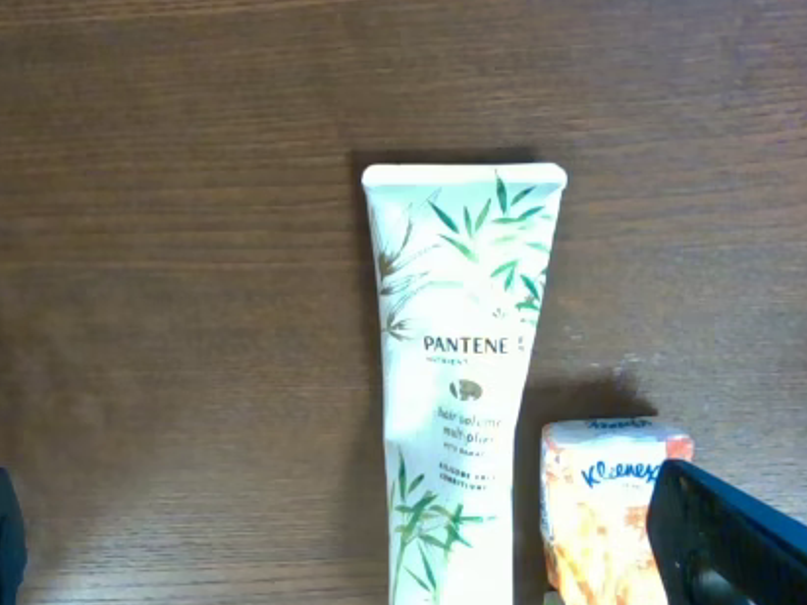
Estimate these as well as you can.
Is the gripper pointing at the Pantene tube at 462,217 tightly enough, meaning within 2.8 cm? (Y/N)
N.

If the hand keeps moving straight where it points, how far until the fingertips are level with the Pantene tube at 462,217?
Approximately 6.1 in.

